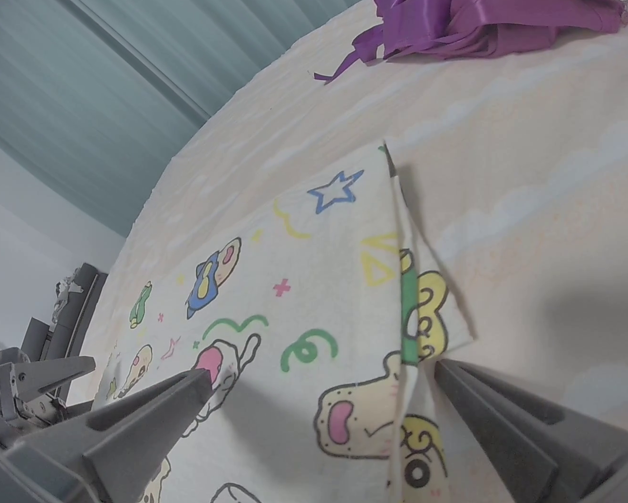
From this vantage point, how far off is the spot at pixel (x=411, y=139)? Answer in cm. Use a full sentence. The spot at pixel (x=411, y=139) is at a depth of 13.3 centimeters.
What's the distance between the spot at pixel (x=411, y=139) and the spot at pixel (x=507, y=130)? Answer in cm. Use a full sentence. As the crow flies, the spot at pixel (x=411, y=139) to the spot at pixel (x=507, y=130) is 5.4 centimeters.
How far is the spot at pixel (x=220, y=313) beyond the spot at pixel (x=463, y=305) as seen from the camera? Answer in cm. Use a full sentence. Measured from the camera, the spot at pixel (x=220, y=313) sits behind the spot at pixel (x=463, y=305) by 3.8 centimeters.
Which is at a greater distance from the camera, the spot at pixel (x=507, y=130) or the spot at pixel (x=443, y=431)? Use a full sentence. Of the pair the spot at pixel (x=507, y=130) and the spot at pixel (x=443, y=431), the one farther out is the spot at pixel (x=507, y=130).
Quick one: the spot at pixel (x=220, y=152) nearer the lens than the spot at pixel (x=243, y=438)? no
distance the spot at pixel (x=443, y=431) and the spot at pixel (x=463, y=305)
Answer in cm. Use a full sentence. The distance of the spot at pixel (x=443, y=431) from the spot at pixel (x=463, y=305) is about 4.3 centimeters.
